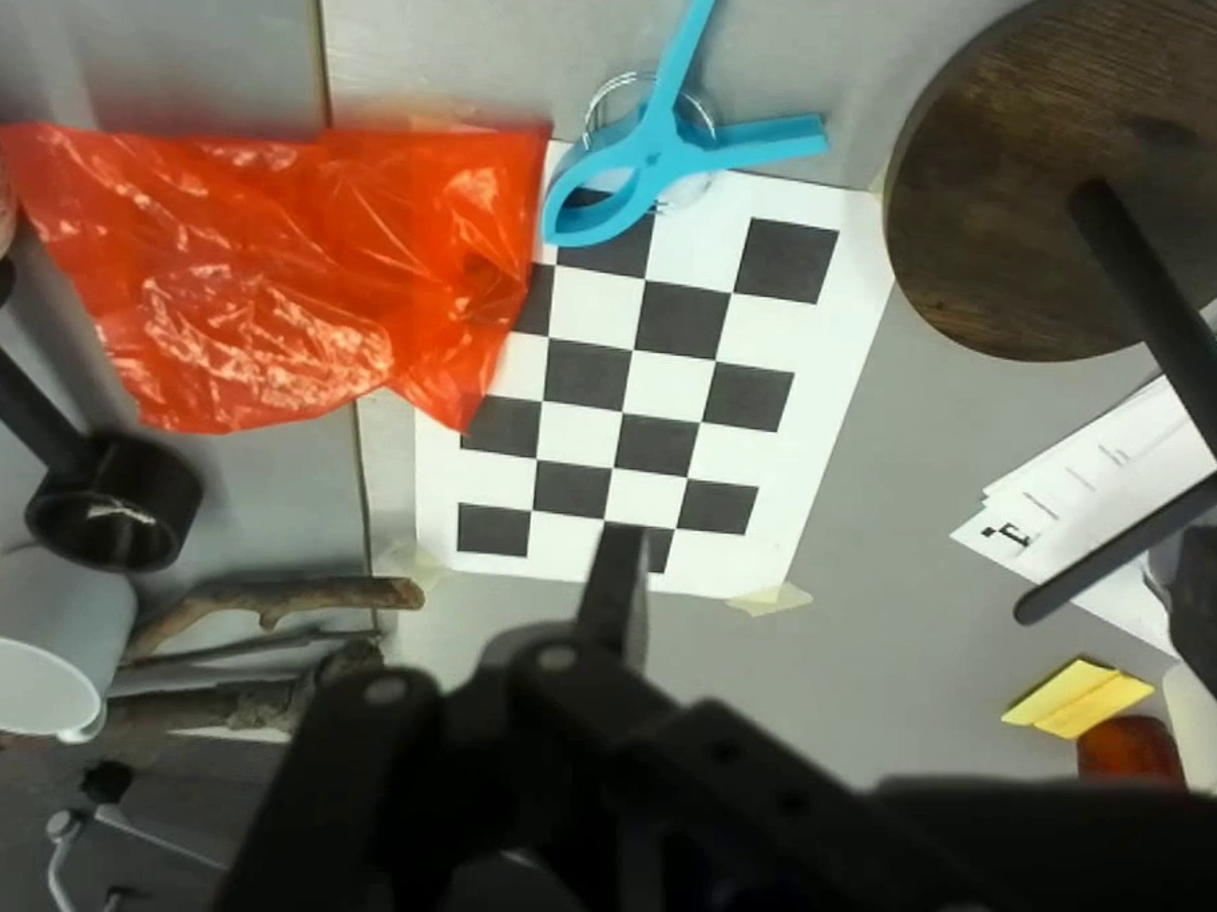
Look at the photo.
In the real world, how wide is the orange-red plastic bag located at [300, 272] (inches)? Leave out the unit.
7.6

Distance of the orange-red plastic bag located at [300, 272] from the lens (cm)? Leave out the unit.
41.3

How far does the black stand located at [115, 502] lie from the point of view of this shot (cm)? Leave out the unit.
48.8

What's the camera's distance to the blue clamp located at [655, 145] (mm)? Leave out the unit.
381

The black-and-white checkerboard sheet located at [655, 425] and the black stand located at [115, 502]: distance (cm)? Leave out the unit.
27.1

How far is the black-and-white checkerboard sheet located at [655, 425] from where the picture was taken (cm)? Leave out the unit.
50.1

